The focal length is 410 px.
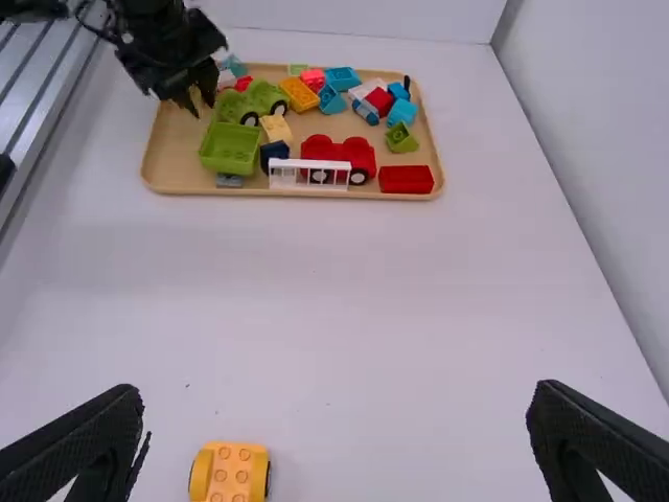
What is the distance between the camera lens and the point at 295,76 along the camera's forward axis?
23.88 inches

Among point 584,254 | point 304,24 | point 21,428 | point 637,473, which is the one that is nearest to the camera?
point 637,473

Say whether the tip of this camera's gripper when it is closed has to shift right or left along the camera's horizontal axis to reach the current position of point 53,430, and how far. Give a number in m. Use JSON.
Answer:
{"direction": "left", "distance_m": 0.049}

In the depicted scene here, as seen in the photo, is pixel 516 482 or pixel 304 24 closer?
pixel 516 482

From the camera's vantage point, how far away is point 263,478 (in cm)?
30.7

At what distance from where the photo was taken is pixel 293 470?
0.339m

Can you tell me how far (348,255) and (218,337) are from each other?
0.165 m

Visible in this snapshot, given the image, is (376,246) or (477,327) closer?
(477,327)

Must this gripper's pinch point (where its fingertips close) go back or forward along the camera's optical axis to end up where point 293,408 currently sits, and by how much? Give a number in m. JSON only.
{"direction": "forward", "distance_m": 0.271}

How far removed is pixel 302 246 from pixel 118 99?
35.5 centimetres

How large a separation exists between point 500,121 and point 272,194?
0.390 metres

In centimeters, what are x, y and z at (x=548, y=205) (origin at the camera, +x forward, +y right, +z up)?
(54.8, 28.6, 6.8)

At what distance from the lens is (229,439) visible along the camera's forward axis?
13.63 inches

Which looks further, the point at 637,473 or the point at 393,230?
the point at 393,230

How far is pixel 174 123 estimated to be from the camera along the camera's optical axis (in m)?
0.550

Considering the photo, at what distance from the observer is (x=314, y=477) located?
33.7 centimetres

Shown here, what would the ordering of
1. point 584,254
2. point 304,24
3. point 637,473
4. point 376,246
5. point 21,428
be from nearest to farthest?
point 637,473, point 21,428, point 376,246, point 584,254, point 304,24

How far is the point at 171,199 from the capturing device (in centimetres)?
48.2

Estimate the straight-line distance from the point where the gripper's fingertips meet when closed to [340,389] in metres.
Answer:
0.299

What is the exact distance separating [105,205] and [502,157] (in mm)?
529

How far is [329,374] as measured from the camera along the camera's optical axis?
0.387 metres

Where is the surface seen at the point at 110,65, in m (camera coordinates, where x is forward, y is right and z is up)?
(0.613, -0.341, 0.288)

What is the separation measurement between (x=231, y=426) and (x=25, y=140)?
39.4 cm

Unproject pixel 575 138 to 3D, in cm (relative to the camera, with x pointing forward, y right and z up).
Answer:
(57.9, 34.1, 16.7)

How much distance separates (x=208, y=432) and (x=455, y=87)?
0.624 metres

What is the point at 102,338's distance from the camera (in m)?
0.383

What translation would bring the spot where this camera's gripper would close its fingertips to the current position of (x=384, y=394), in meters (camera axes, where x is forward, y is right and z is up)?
(0.288, 0.044, -0.095)
